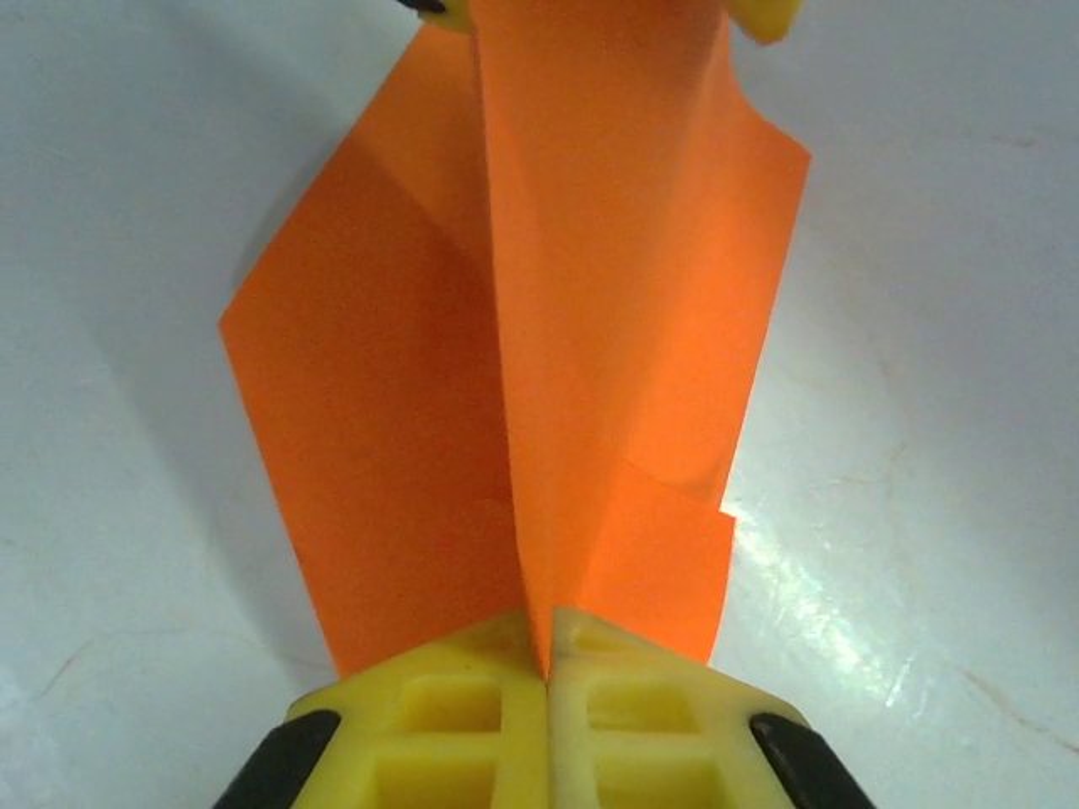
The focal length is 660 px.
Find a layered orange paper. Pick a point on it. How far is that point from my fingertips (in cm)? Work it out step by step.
Where the fingertips would meet: at (545, 641), depth ≈ 9.4 cm
Layered orange paper: at (496, 332), depth ≈ 12.3 cm
Forward = object depth − fingertip depth = 12.3 − 9.4 = 2.9 cm
Right of the fingertips ≈ -0.9 cm
Down from the fingertips ≈ -4.7 cm
Distance = √(forward² + right² + down²) = √(2.9² + (-0.9)² + (-4.7)²) = 5.6 cm
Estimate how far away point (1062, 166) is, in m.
0.185
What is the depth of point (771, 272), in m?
0.147
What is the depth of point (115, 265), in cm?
11.7
